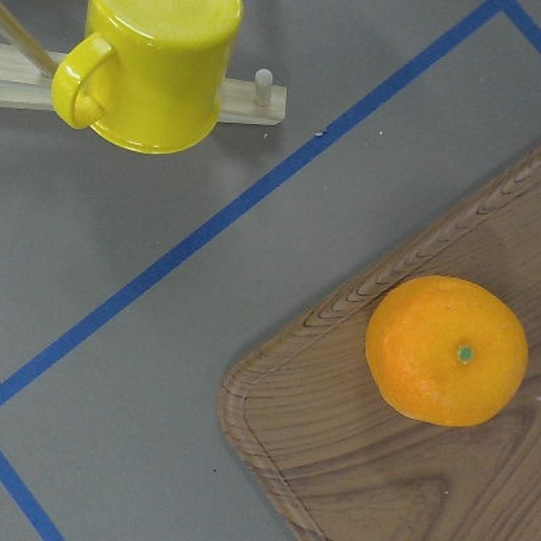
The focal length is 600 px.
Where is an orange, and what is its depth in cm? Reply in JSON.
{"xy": [448, 350], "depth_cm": 27.4}
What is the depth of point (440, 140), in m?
0.349
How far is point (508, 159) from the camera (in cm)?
34.7
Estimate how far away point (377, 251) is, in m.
0.346
